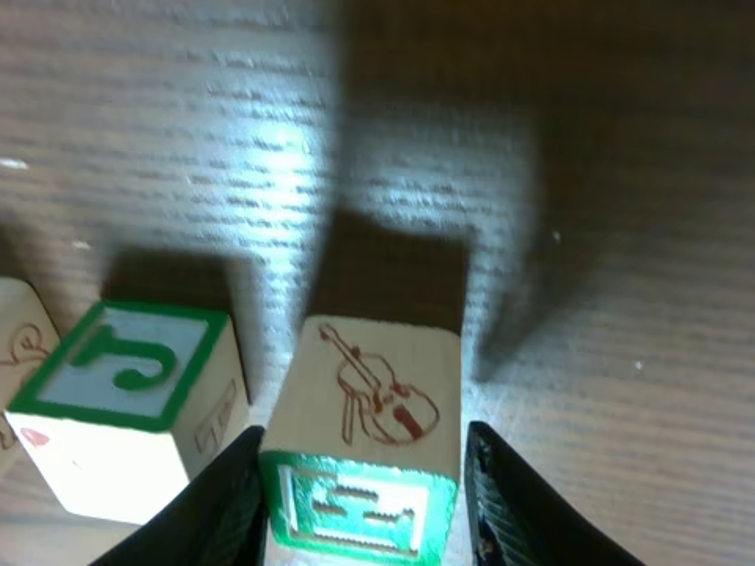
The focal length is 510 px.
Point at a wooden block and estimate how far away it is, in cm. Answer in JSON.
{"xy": [360, 445], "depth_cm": 7.6}
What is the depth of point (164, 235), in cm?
9.3
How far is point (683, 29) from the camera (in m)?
0.061
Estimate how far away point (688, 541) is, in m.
0.123
